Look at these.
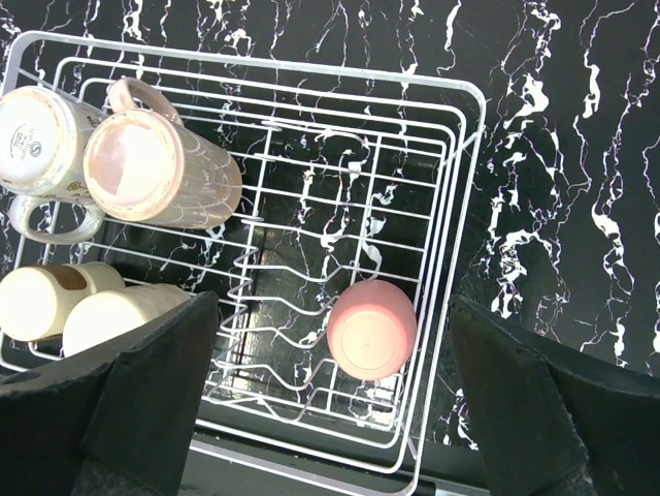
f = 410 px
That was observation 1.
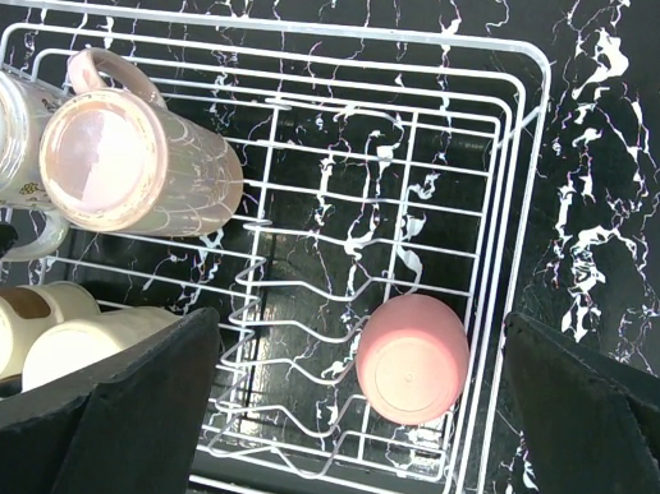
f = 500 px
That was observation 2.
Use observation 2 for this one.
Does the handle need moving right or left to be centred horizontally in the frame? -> right
